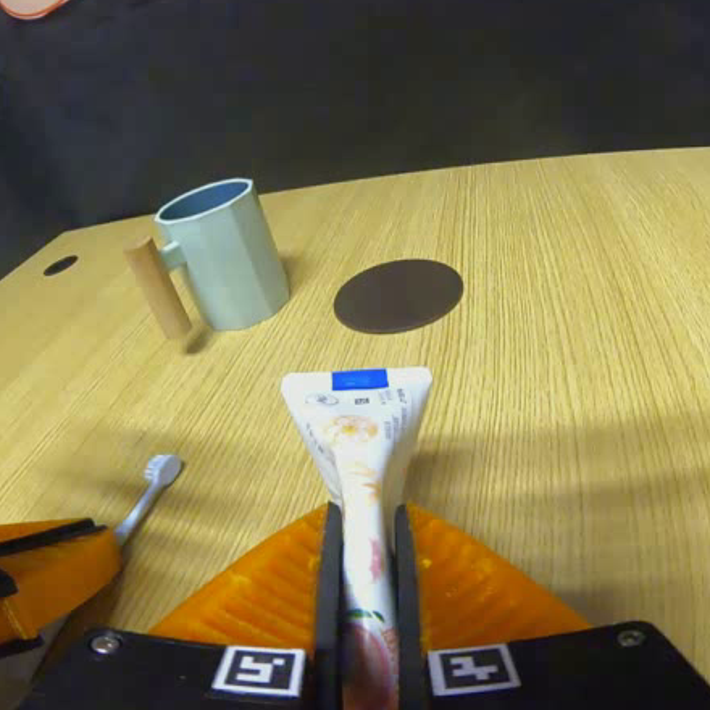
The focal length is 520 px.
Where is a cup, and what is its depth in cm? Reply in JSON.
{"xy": [215, 244], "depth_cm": 32.6}
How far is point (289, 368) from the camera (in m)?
0.309
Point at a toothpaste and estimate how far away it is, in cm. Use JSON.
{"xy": [359, 409], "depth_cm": 15.6}
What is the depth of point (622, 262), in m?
0.319
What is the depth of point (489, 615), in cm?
8.4
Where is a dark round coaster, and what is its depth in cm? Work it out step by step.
Position in the image: (400, 292)
Endpoints: (336, 296), (460, 296)
Span in the image = 460 - 336 = 124 px
True span ~ 8.8 cm
Distance from the camera = focal length * true span / span in the image = 520 * 8.8 / 124 = 36.9 cm
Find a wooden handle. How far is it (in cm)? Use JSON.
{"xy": [142, 255], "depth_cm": 30.4}
